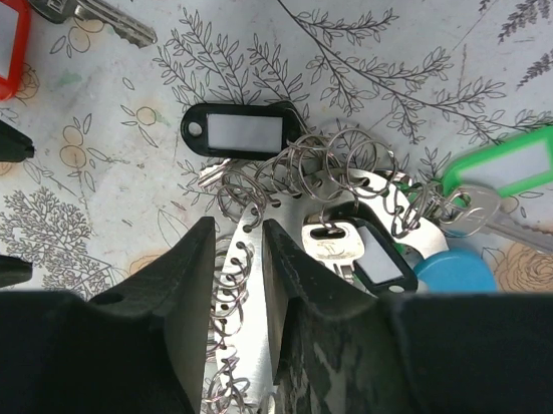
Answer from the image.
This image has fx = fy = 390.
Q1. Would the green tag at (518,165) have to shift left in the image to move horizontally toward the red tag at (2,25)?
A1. yes

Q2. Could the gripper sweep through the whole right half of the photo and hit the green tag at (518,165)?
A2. yes

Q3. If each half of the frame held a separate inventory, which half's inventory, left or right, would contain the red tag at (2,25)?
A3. left

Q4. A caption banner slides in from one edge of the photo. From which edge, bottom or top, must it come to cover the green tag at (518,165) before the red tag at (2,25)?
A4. bottom

